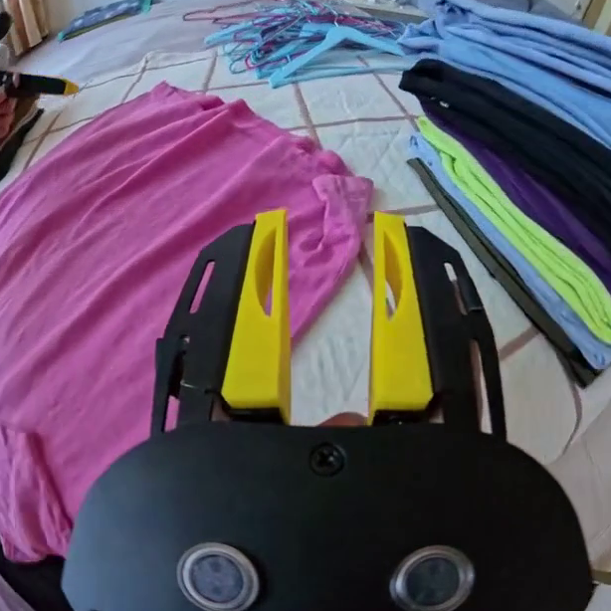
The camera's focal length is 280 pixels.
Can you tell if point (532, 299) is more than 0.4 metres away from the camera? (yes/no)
No

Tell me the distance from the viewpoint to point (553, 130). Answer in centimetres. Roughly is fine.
13 centimetres

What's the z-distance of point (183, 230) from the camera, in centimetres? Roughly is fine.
27 centimetres

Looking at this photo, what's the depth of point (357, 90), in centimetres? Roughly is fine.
40 centimetres

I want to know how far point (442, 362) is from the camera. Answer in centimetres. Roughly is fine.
7 centimetres

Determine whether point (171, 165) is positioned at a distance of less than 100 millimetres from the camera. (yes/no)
No

